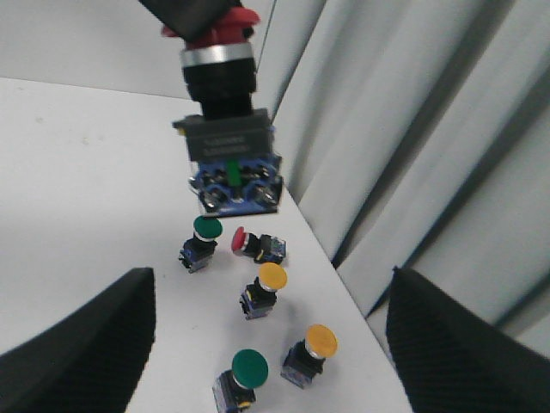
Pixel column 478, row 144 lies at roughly 45.1 centimetres from the camera.
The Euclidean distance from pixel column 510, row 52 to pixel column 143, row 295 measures 43.2 centimetres.
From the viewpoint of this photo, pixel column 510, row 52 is 40.8 centimetres away.
